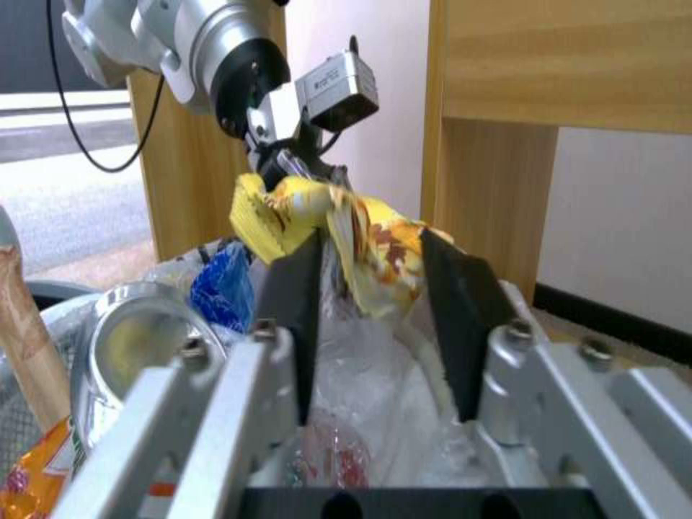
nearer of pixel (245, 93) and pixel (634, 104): Pixel (634, 104).
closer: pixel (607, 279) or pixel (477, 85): Pixel (477, 85).
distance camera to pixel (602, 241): 32 inches.
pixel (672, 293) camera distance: 29 inches.
